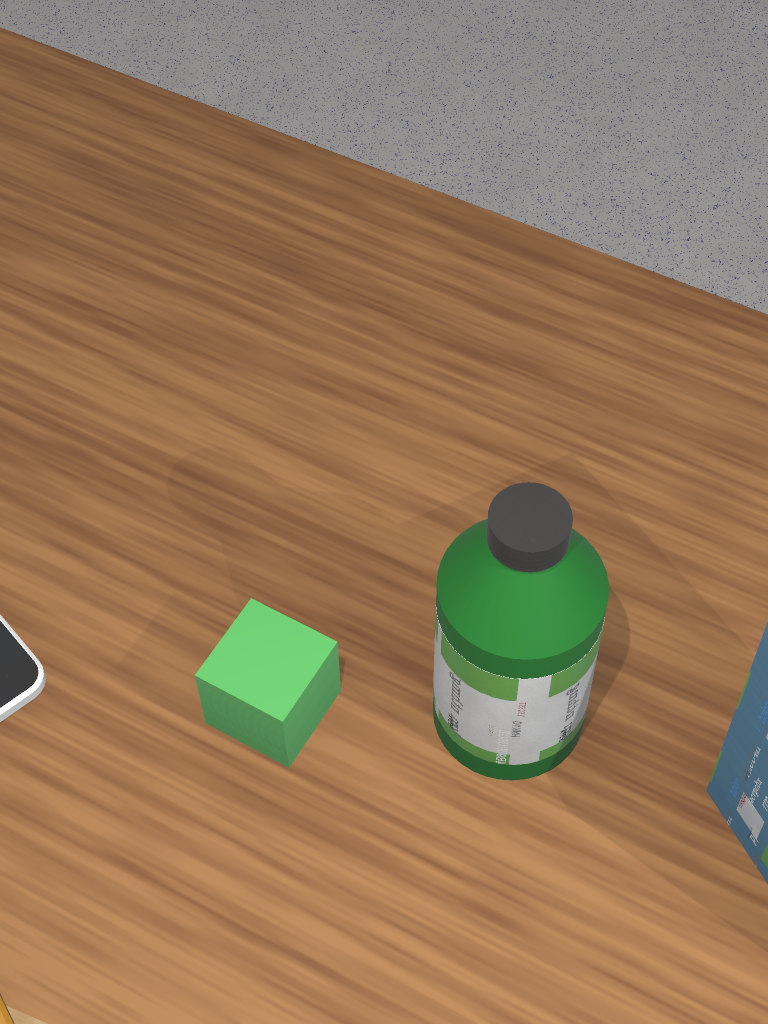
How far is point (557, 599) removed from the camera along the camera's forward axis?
580mm

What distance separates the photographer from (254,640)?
0.661 meters

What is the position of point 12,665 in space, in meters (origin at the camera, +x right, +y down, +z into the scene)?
(-0.161, 0.066, 0.694)

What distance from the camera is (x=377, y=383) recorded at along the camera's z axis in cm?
79.2

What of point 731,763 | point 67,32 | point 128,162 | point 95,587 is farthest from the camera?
point 67,32

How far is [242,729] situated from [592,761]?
0.147 metres

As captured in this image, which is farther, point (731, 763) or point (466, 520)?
point (466, 520)

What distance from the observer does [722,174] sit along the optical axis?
7.045ft

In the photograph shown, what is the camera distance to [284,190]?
86.9cm

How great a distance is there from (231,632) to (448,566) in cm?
11.1

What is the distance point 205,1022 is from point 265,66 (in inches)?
73.34

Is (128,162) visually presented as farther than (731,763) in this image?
Yes

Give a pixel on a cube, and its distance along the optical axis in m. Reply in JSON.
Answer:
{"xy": [269, 682], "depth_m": 0.650}

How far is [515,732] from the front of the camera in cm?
63.4

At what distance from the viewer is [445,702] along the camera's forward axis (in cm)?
64.8

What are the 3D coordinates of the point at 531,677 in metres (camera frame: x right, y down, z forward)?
(0.055, 0.062, 0.598)

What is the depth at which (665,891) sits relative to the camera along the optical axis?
64.2 cm

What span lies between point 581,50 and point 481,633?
6.106ft
